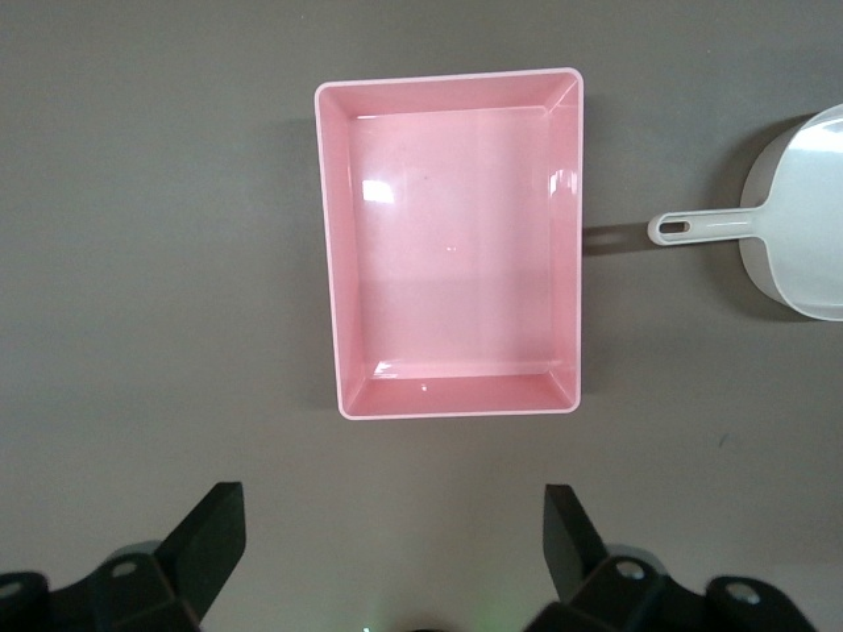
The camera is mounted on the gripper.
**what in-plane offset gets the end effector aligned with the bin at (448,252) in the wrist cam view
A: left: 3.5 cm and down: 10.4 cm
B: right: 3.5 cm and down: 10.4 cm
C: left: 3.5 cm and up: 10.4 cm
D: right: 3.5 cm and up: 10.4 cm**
D

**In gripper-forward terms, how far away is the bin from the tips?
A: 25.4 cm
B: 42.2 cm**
B

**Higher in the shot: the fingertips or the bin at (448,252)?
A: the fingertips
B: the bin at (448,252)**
B

